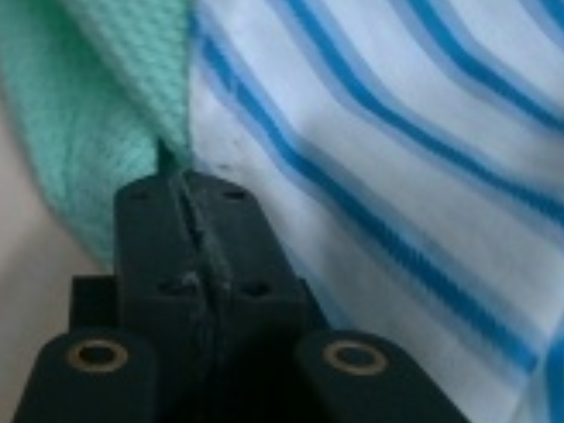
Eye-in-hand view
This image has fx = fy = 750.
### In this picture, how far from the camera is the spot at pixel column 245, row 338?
0.078 m

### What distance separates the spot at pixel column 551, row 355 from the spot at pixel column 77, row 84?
0.072 m

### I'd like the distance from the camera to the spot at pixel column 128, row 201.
0.091 m

